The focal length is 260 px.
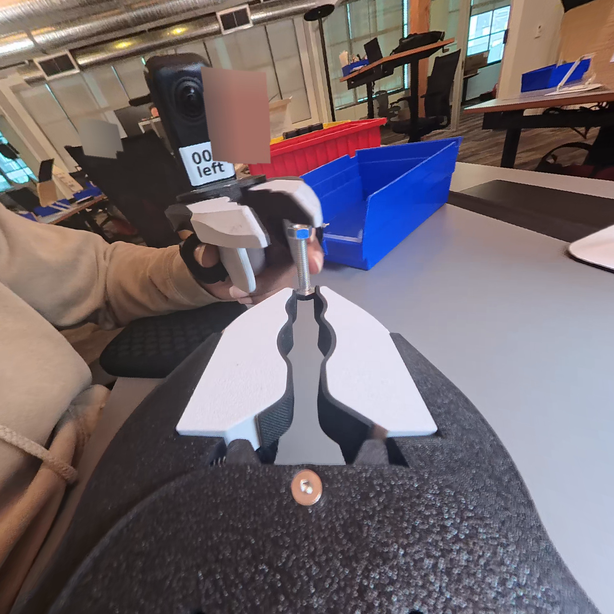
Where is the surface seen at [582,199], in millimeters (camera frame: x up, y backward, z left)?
(157, -377, -404)

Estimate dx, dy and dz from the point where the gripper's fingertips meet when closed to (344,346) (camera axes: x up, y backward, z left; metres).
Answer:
(-0.022, 0.055, -0.013)

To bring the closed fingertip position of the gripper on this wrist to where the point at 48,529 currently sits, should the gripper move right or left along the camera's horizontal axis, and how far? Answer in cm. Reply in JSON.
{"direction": "left", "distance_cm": 18.3}

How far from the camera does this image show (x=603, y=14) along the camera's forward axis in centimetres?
119.6

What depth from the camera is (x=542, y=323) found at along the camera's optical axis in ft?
0.744

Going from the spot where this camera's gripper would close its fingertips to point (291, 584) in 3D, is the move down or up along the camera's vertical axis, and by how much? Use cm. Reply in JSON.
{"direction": "down", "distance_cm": 5.0}

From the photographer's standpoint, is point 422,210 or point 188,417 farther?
point 422,210

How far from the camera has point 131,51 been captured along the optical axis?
182.09 inches

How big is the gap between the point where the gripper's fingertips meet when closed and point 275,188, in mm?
65

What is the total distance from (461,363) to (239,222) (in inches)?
8.09

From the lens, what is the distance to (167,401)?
0.070 metres

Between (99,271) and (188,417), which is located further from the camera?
(99,271)

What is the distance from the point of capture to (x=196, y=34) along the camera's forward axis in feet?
15.380

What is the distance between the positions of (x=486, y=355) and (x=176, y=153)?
301 millimetres

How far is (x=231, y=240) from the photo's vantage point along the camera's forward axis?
0.126m

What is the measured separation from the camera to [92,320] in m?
0.358

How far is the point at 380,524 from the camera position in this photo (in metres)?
0.045

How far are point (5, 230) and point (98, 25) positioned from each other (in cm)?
596.9

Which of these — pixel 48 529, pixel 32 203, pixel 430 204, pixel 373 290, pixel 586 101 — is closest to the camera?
pixel 48 529

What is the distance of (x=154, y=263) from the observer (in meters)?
0.313

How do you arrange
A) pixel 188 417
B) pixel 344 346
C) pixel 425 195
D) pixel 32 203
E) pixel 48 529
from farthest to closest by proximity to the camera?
pixel 32 203
pixel 425 195
pixel 48 529
pixel 344 346
pixel 188 417

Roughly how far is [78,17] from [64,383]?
608.3 cm

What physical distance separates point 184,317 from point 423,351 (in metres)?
0.288

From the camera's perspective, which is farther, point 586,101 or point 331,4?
point 331,4

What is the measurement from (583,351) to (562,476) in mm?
107

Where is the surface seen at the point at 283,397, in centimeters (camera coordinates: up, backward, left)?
(-2.5, -7.2, 0.7)

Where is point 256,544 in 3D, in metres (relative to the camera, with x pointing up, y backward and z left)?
(-0.039, -0.043, 0.008)
